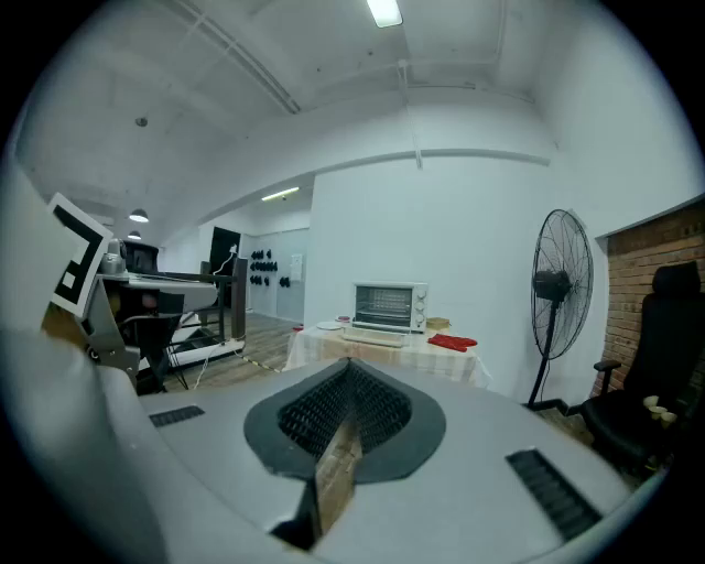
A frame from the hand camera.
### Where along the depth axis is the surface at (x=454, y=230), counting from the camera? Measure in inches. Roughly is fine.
42

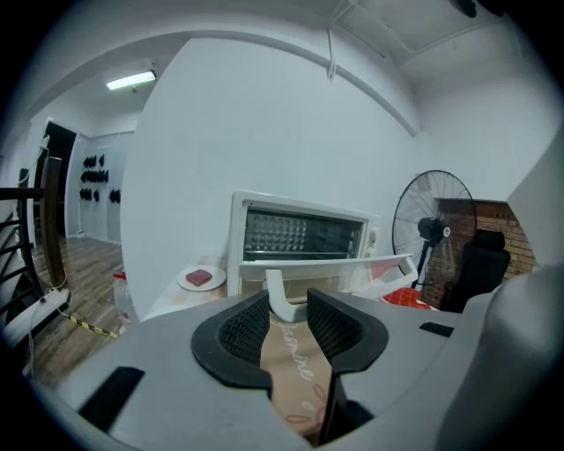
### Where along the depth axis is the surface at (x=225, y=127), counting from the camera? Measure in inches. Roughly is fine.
20

